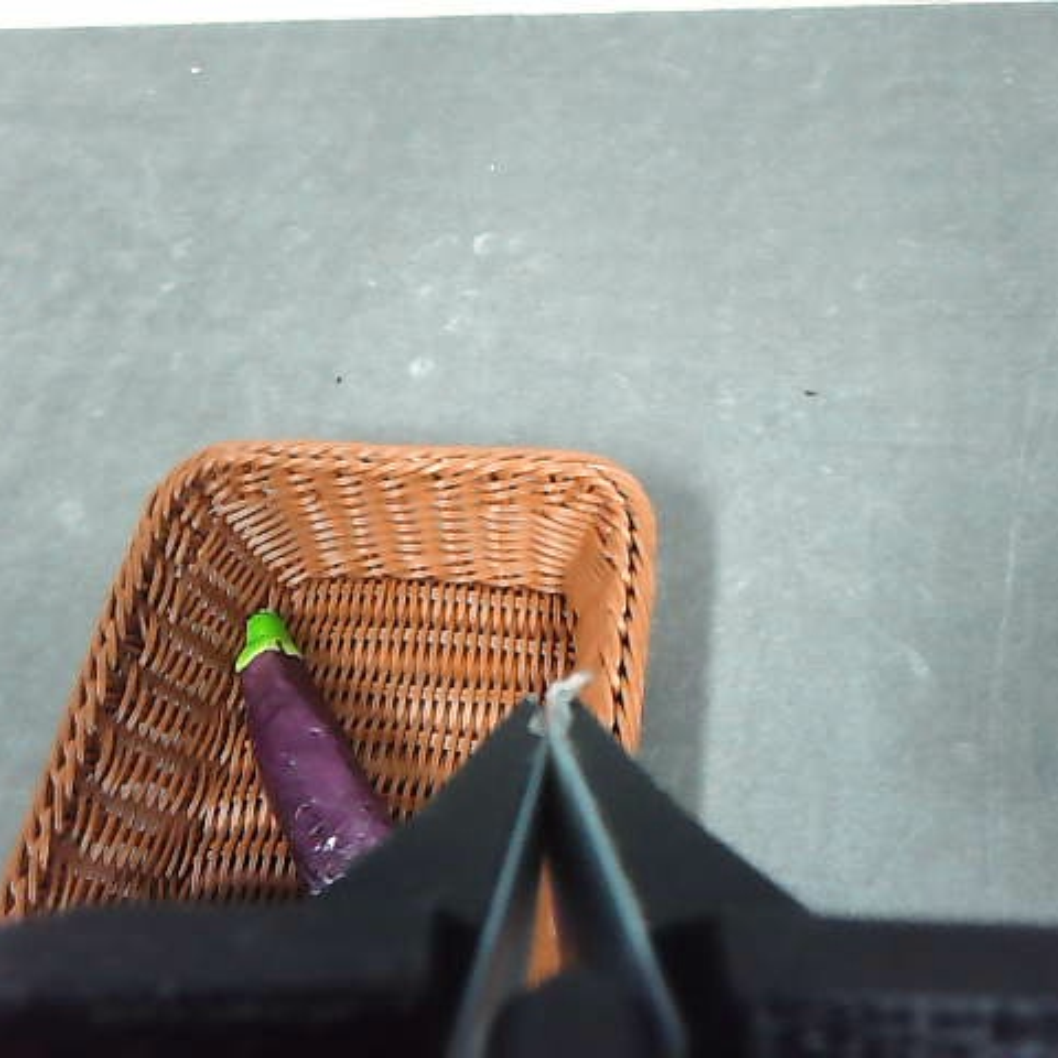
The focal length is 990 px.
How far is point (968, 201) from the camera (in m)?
0.489
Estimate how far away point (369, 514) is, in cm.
39.0
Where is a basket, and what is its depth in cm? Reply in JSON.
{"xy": [150, 706], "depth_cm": 35.4}
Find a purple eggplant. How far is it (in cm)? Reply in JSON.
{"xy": [307, 757], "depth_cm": 33.7}
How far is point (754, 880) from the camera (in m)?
0.085
